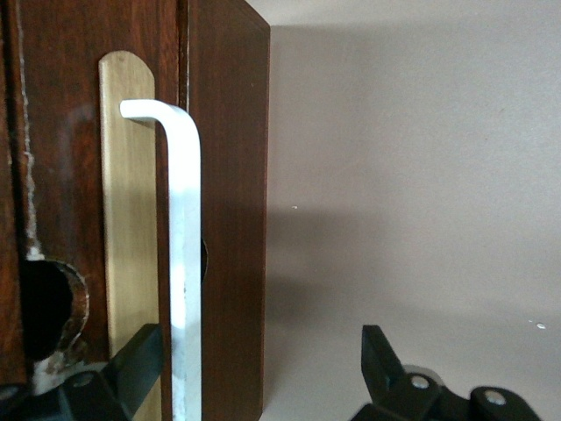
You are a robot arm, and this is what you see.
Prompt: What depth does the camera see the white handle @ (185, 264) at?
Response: 138 mm

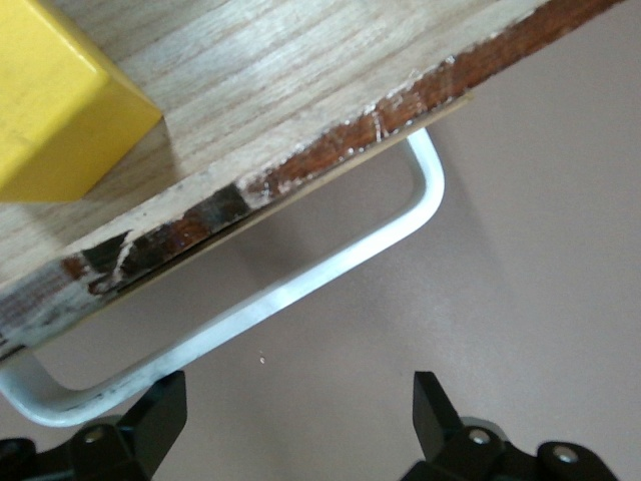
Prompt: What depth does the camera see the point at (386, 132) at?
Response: 95 mm

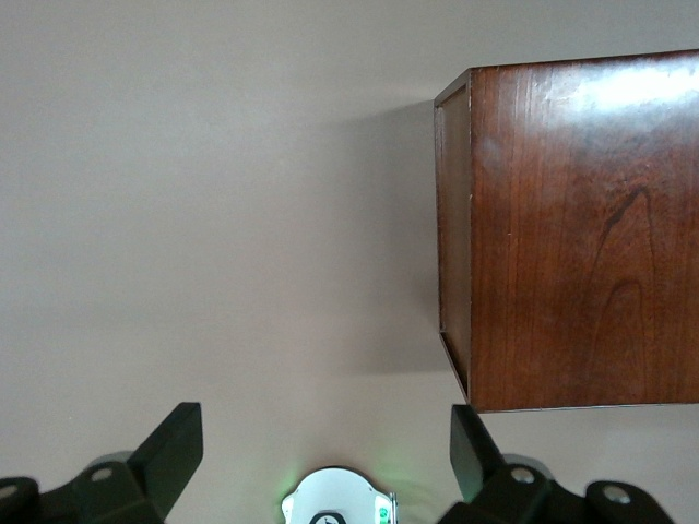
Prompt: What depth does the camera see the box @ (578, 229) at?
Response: 400 mm

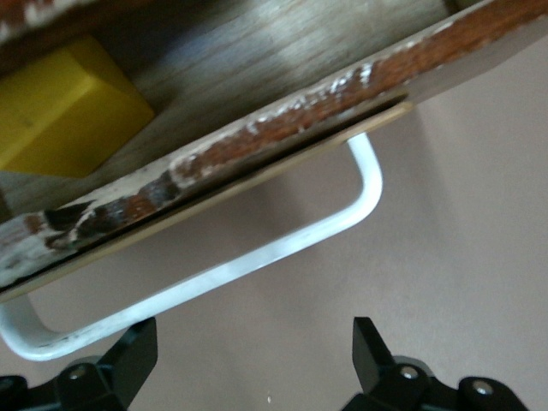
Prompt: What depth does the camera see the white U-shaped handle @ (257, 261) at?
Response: 128 mm

